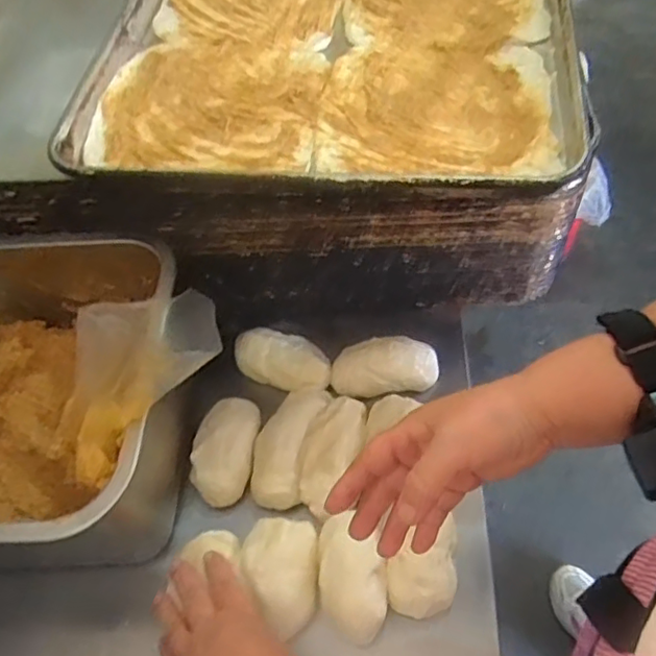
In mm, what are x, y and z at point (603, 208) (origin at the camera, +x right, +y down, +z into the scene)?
(689, -300, 1532)

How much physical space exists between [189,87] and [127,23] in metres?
0.10

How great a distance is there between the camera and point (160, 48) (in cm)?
60.4

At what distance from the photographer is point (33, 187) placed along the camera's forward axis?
20.87 inches

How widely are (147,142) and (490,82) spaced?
0.942ft

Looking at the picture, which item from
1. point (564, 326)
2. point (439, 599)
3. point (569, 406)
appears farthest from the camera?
point (564, 326)

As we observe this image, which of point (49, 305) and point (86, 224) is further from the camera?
point (49, 305)

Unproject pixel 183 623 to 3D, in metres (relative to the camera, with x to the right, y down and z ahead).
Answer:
(-0.104, 0.214, 0.452)

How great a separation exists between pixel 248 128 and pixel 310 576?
0.36 m

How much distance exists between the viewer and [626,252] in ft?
5.42

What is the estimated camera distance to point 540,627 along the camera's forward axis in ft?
4.03

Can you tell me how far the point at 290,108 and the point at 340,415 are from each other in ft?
0.87

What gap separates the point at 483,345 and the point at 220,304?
1114 mm

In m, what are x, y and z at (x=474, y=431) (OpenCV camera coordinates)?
(0.080, 0.057, 0.334)

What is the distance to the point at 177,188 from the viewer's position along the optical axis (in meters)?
0.49

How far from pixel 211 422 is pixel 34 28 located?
1.608ft

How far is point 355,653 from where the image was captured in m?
0.48

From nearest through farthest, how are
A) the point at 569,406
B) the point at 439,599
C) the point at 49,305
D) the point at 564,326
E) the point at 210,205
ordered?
the point at 569,406 < the point at 439,599 < the point at 210,205 < the point at 49,305 < the point at 564,326

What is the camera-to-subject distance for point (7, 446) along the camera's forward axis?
1.812ft

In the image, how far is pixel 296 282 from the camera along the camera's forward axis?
23.98 inches

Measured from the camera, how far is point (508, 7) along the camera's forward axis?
59.2 cm

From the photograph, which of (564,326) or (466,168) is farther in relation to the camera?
(564,326)

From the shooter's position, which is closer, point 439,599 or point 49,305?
point 439,599
